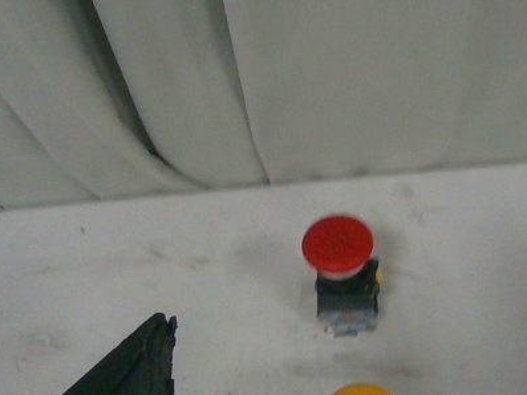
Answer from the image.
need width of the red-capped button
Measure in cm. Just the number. 3.7
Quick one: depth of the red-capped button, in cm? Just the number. 27.7
